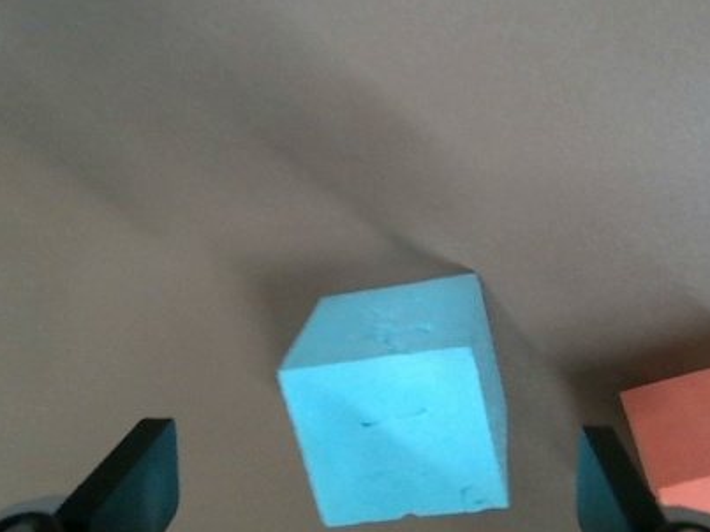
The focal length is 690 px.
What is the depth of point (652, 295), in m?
0.25
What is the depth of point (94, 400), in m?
0.29
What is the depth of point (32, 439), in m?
0.30
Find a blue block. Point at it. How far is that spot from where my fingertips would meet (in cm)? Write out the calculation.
Where the fingertips would meet: pixel (378, 459), depth ≈ 16.4 cm
Blue block: pixel (390, 383), depth ≈ 20.8 cm
Forward = object depth − fingertip depth = 20.8 − 16.4 = 4.4 cm
Right of the fingertips ≈ 0.1 cm
Down from the fingertips ≈ -0.7 cm
Straight-line distance = √(forward² + right² + down²) = √(4.4² + 0.1² + (-0.7)²) = 4.5 cm
